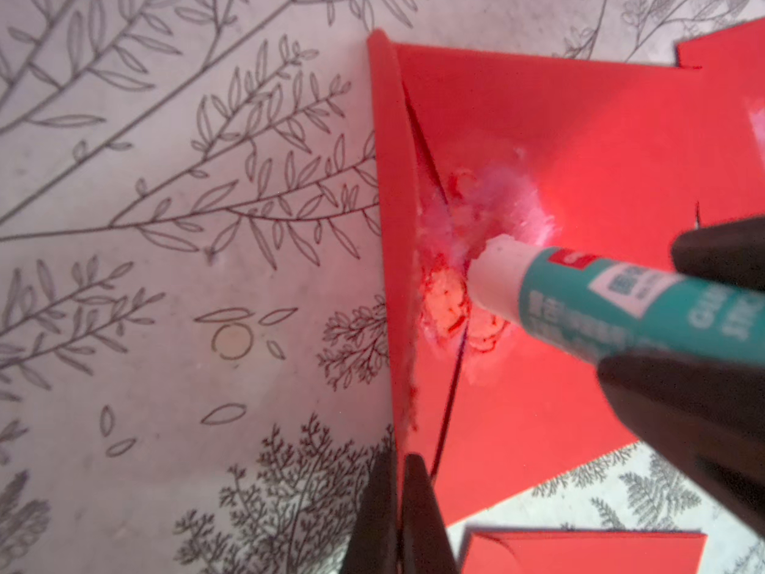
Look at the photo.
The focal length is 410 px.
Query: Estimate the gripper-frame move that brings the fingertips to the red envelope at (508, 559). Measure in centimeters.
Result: right: 3 centimetres, down: 3 centimetres and back: 0 centimetres
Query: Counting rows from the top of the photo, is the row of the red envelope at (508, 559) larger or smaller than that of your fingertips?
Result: larger
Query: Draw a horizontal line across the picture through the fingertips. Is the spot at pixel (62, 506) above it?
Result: no
